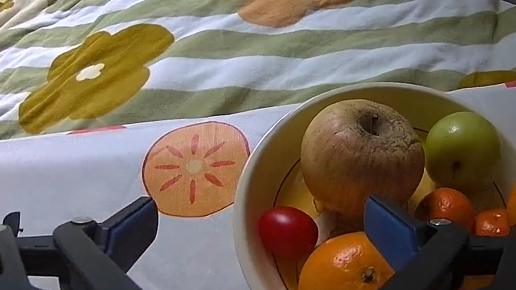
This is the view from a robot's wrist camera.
Query: A curtain is raised over the photo from its bottom edge. Which of the red cherry tomato located at column 286, row 229 or the green apple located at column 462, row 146 gets covered first?
Result: the red cherry tomato
Query: A tool is carried from the green apple straight over to the red cherry tomato located at column 286, row 229. Does it head left or right in the picture?
Result: left
Query: With the camera looking straight north, which compass direction, west or east, leads from the red cherry tomato located at column 286, row 229 toward the green apple?
Result: east
